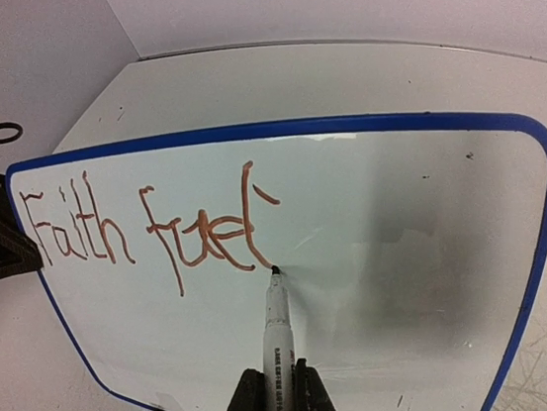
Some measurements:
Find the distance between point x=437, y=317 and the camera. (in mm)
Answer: 125 millimeters.
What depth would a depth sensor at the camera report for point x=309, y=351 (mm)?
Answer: 151 millimeters.
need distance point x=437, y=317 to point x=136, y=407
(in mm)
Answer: 280 millimeters.
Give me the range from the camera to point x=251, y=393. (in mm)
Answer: 76 millimeters.
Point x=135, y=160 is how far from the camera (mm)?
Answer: 136 millimeters.
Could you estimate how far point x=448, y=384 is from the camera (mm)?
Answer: 138 millimeters.
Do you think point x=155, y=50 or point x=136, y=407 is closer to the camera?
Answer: Point x=136, y=407.
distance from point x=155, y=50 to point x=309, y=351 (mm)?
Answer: 798 millimeters.
